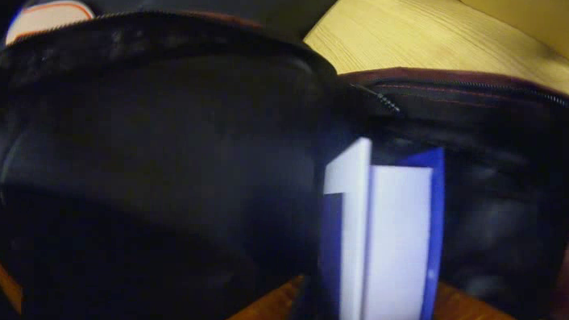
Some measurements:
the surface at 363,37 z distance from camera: 33.1 centimeters.
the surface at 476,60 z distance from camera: 18.1 centimeters.
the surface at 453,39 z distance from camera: 20.5 centimeters.
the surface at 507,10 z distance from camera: 12.2 centimeters.
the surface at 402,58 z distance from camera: 26.4 centimeters.
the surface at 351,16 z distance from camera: 36.4 centimeters.
